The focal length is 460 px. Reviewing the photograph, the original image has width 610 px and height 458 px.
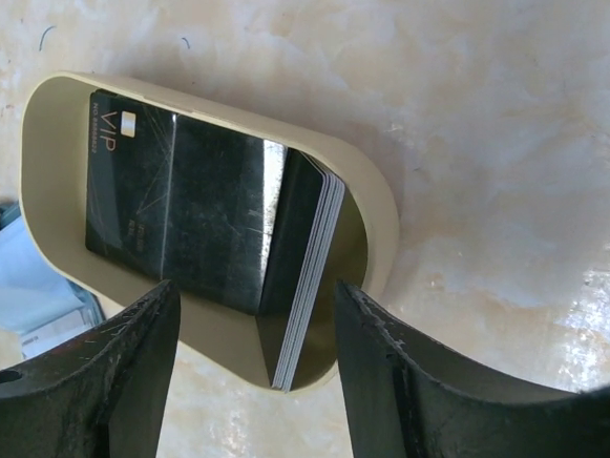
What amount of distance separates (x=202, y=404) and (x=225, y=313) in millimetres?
86

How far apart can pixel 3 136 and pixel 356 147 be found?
0.25 m

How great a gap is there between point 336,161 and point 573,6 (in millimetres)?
88

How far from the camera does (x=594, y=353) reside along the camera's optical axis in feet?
0.55

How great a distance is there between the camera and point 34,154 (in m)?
0.21

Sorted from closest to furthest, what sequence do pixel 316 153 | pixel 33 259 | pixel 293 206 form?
pixel 316 153, pixel 293 206, pixel 33 259

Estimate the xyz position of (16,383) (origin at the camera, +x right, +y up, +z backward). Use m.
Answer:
(-0.042, -0.023, -0.063)

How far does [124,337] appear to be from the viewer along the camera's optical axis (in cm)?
9.1

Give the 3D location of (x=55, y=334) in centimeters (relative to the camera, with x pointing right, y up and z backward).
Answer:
(-17.3, -7.3, -30.0)

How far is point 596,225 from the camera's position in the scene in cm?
16.0

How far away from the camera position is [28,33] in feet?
0.85

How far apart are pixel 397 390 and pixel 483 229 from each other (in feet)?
0.36

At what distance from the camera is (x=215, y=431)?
26.4 cm

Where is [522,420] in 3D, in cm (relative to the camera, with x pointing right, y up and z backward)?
(2.1, -1.9, -4.6)

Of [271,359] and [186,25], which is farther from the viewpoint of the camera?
[186,25]

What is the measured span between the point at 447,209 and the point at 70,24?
0.22 m

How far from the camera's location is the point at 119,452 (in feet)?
0.27

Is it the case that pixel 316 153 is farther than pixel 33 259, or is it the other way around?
pixel 33 259

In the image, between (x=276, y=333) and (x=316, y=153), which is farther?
(x=276, y=333)

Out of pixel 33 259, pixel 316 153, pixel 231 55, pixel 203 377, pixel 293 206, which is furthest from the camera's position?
pixel 33 259

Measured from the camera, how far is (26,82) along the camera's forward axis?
0.27 metres

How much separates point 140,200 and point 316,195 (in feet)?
0.33

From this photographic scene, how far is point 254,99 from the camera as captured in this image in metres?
0.20
